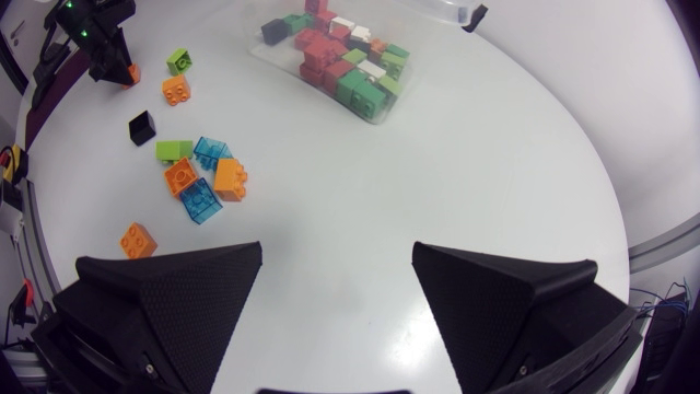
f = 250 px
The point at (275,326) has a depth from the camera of 18.9 cm.
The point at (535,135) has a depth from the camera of 32.9 cm.
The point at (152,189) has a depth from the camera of 22.1 cm.
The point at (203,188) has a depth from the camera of 21.2 cm.
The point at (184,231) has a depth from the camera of 21.1 cm.
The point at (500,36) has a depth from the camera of 41.6 cm.
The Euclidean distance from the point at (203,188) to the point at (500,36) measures 64.7 cm.
